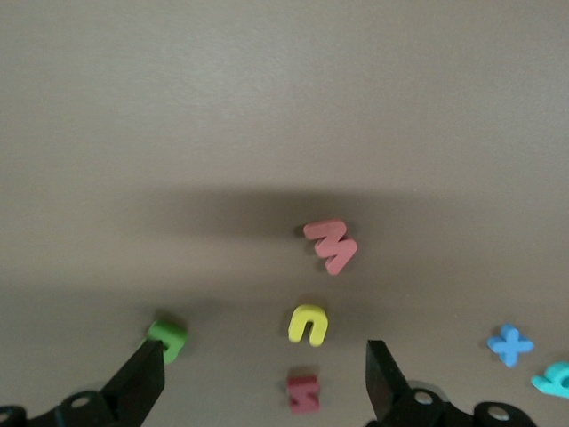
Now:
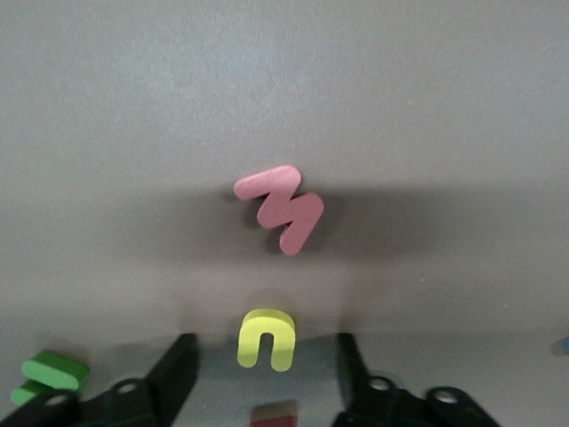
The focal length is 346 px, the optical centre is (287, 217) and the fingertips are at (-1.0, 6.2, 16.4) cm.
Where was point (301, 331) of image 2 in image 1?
[332, 319]
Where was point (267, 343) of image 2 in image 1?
[308, 327]
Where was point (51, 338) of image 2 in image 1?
[159, 310]
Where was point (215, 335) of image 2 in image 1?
[274, 319]
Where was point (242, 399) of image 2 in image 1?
[284, 362]
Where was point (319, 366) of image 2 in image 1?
[339, 343]
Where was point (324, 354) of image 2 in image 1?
[342, 336]
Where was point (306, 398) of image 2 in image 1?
[326, 363]
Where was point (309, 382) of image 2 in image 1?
[330, 352]
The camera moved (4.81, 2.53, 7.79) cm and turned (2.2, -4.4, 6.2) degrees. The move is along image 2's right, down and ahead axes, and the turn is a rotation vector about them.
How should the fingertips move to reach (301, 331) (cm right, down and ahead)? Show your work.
In image 1: (332, 319)
Lens distortion: small
Without the rotation = (332, 319) rotated by (-2.2, 4.4, -6.2) degrees = (372, 328)
Parallax in x = 372 - 301 = 71 px
Pixels from centre = 372 - 287 = 85 px
Depth = (focal length * move right - pixels from centre * move ahead) / parallax = (346 * 4.81 - 85 * 7.79) / 71 = (1664.26 - 662.15) / 71 = 1002.11 / 71 = 14.1 cm
Right of the camera = (x - centre x) * depth / focal length = (301 - 287) * 14.1 / 346 = 0.6 cm
Down from the camera = (y - centre y) * depth / focal length = (331 - 217) * 14.1 / 346 = 4.6 cm
From the fingertips = (right, down, depth) - fingertips = (0.6, 4.6, 14.1) - (-1.0, 6.2, 16.4) = (1.6, -1.6, -2.3) cm
Between the fingers? maybe
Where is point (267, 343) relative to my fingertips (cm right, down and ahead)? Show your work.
In image 1: (308, 327)
Lens distortion: small
Without the rotation = (308, 327) rotated by (-2.2, 4.4, -6.2) degrees = (348, 338)
Parallax in x = 348 - 267 = 81 px
Pixels from centre = 348 - 287 = 61 px
Depth = (focal length * move right - pixels from centre * move ahead) / parallax = (346 * 4.81 - 61 * 7.79) / 81 = (1664.26 - 475.19) / 81 = 1189.07 / 81 = 14.7 cm
Right of the camera = (x - centre x) * depth / focal length = (267 - 287) * 14.7 / 346 = -0.8 cm
Down from the camera = (y - centre y) * depth / focal length = (343 - 217) * 14.7 / 346 = 5.4 cm
From the fingertips = (right, down, depth) - fingertips = (-0.8, 5.4, 14.7) - (-1.0, 6.2, 16.4) = (0.2, -0.8, -1.7) cm
Between the fingers? maybe
